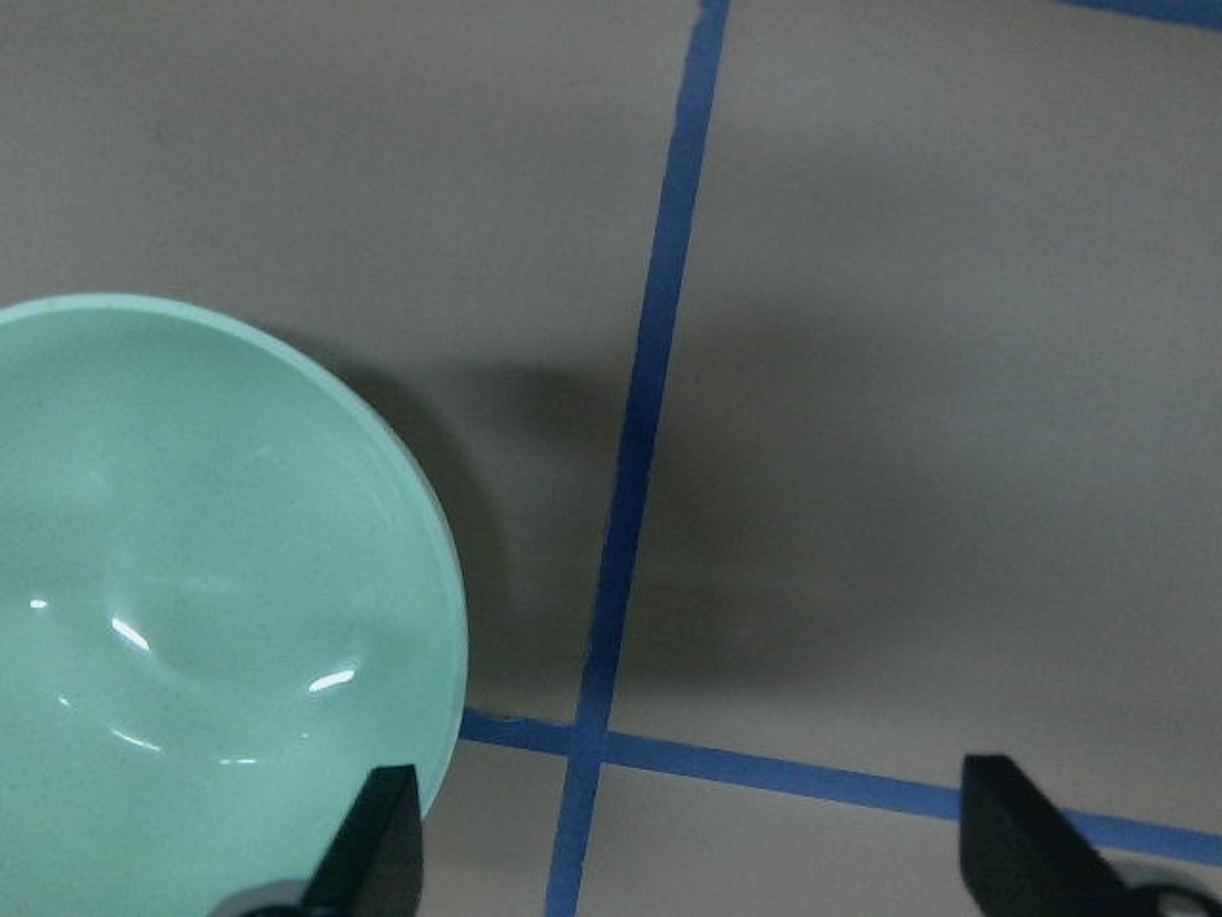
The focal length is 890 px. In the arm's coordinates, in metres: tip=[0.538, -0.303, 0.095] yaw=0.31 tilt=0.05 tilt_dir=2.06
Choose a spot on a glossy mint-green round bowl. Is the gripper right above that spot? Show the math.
Glossy mint-green round bowl: at (235, 625)
Where the gripper would land: (665, 640)
Offset right in the picture ≈ -0.121 m
Offset up in the picture ≈ 0.008 m
Picture right, in the arm's axes = (cos(yaw), sin(yaw)) = (cos(0.31), sin(0.31)) = (0.952, 0.305)
Picture up, in the arm's axes = (-sin(yaw), cos(yaw)) = (-0.305, 0.952)
Move = offset right × picture right + offset up × picture up = -0.121 × (0.952, 0.305) + 0.008 × (-0.305, 0.952) = (-0.118, -0.029) m
Target = tip + move = (0.538, -0.303) + (-0.118, -0.029) = (0.420, -0.332) m
Distance to move = √((-0.118)² + (-0.029)²) = 0.122 m
Lined up (within 0.02 m)? 0.122 ≥ 0.02, so no
